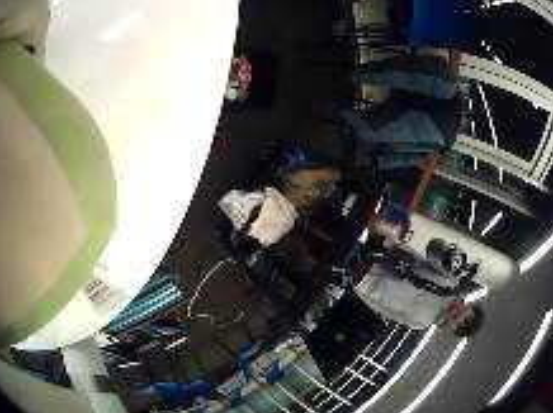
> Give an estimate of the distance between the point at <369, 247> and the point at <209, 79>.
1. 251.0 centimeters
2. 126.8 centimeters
2. 126.8 centimeters
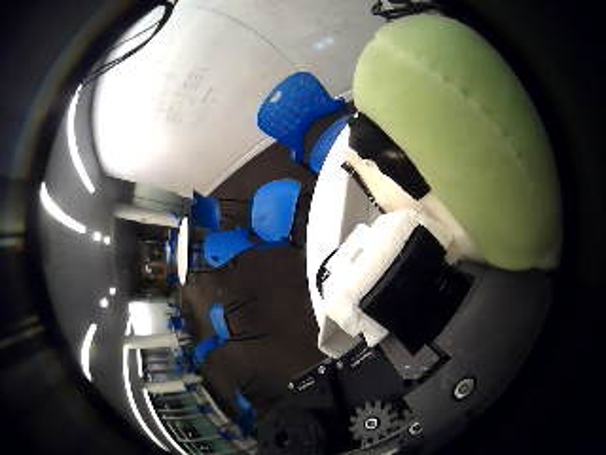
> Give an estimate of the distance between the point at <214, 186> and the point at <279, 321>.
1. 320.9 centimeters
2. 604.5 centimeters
1. 320.9 centimeters
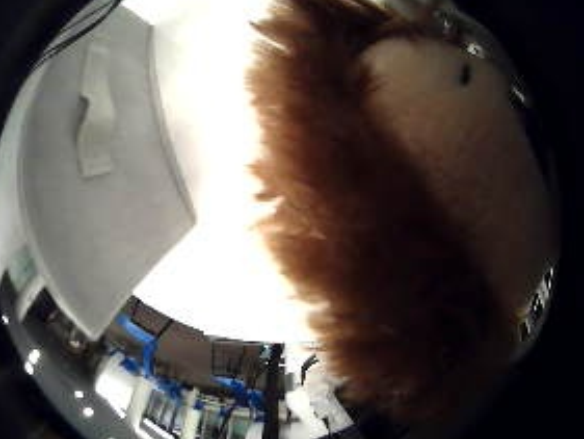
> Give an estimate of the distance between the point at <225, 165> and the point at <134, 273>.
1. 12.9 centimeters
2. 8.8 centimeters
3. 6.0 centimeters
1. 12.9 centimeters
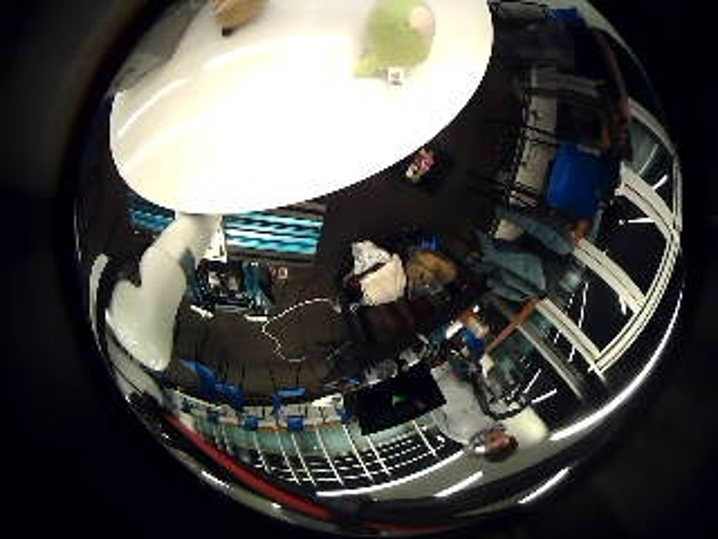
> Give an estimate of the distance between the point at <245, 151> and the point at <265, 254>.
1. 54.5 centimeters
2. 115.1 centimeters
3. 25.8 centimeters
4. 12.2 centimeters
3. 25.8 centimeters
